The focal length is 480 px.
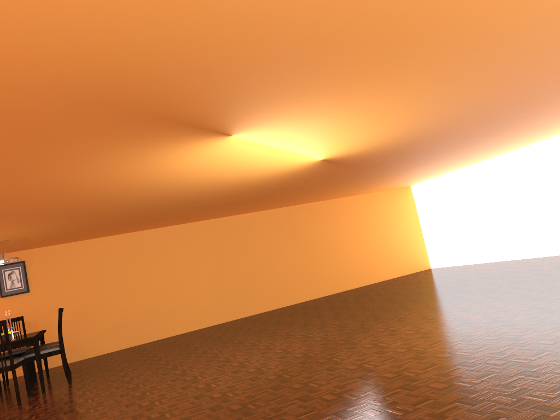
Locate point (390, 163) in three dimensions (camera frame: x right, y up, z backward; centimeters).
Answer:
(143, 60, -625)

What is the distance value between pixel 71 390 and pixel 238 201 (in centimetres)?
310

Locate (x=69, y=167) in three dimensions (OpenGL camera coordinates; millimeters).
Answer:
(-1421, 289, -3269)

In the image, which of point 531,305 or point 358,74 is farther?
point 531,305

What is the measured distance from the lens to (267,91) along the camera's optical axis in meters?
2.65

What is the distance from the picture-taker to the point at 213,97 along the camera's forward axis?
256cm

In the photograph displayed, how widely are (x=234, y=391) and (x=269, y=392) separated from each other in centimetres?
33

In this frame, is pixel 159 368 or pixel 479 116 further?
pixel 159 368

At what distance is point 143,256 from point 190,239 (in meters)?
0.81

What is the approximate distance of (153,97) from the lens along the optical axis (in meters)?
2.39

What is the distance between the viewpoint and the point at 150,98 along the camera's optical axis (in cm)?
239

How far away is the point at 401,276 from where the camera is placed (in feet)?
30.9

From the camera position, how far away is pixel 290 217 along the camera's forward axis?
8747mm

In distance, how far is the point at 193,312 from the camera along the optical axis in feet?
25.5

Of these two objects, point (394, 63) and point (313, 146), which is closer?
point (394, 63)

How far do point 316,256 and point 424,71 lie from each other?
20.2 ft

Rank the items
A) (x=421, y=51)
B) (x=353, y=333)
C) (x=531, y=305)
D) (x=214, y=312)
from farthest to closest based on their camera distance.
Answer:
(x=214, y=312) → (x=353, y=333) → (x=531, y=305) → (x=421, y=51)

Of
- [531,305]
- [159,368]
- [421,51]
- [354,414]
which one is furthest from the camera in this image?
[159,368]

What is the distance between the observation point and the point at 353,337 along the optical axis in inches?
170

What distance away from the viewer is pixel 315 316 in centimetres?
629

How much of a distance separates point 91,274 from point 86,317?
62 cm

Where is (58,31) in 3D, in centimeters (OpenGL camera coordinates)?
(-75, 60, -164)

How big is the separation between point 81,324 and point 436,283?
205 inches
